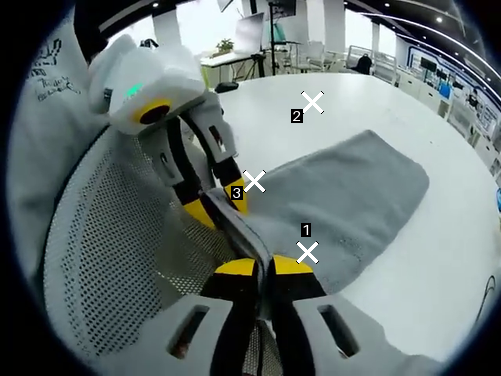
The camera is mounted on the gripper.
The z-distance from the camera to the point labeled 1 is 150 mm.
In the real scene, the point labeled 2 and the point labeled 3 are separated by 354 mm, point to point.
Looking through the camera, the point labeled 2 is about 428 mm away.
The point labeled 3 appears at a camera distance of 217 mm.
